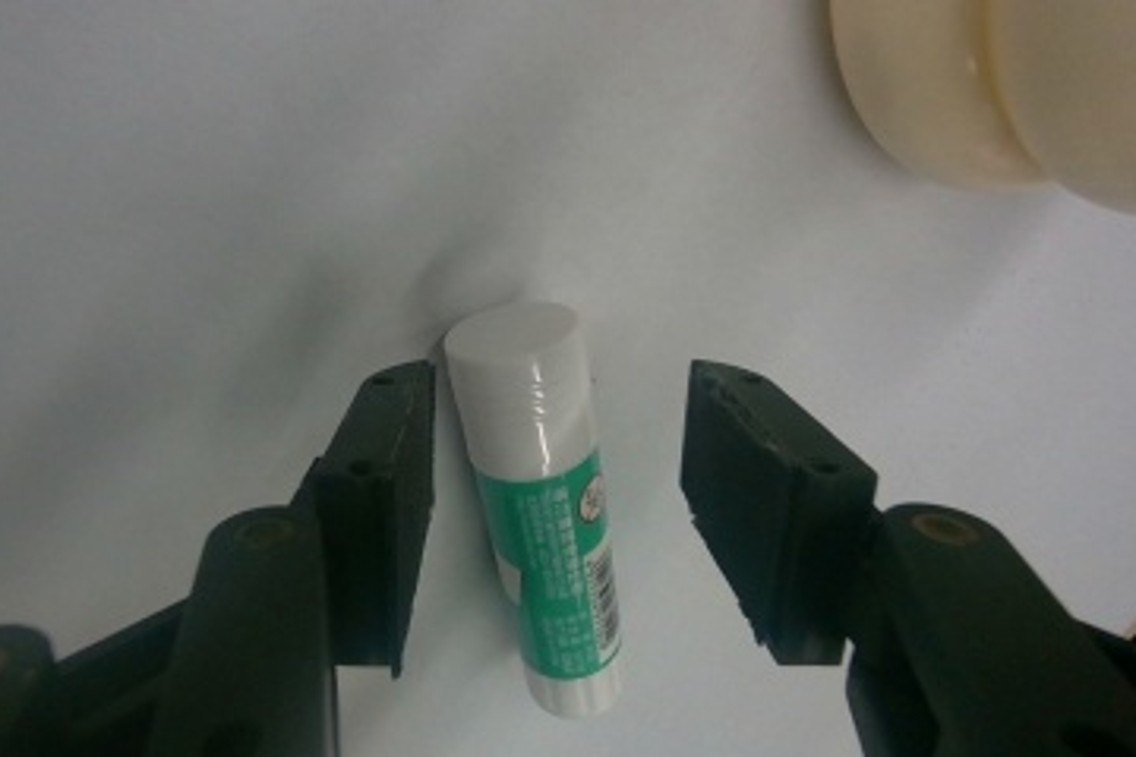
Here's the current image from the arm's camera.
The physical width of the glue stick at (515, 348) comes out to 24 mm.
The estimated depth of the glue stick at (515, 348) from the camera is 123 mm.
